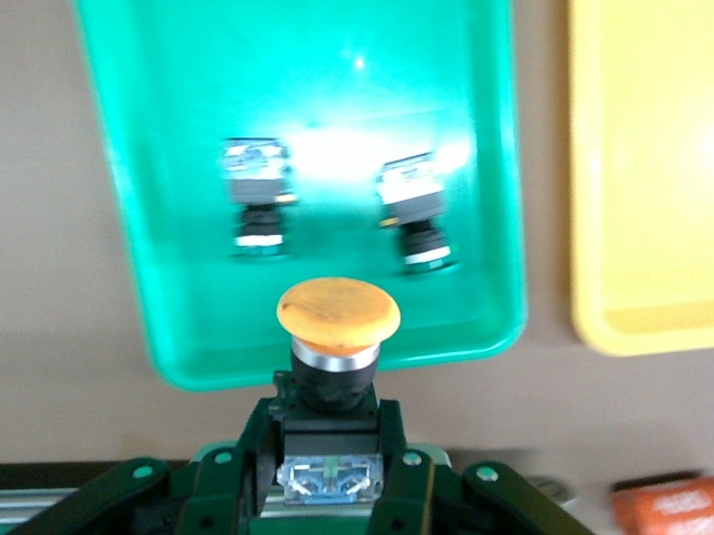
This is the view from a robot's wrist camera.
Prompt: In this image, which is closer: the orange-yellow cap at [338, 312] or the green tray at [146, 279]?
Response: The orange-yellow cap

Prompt: Tell me the distance between the camera and the surface at [531, 353].
Response: Approximately 321 mm

Prompt: Determine the distance from the surface at [71, 330] to the orange-yellow cap at [338, 312].
Response: Approximately 266 mm

Prompt: Distance of the surface at [71, 330] from the lens?
Response: Approximately 308 mm

Prompt: Camera-to-surface at [543, 192] range?
Response: Approximately 298 mm

Prompt: How much distance separates the camera from the surface at [551, 162]?
Response: Approximately 294 mm

Prompt: The surface at [153, 407] or the surface at [490, 55]: which one is nearer the camera?
Response: The surface at [490, 55]

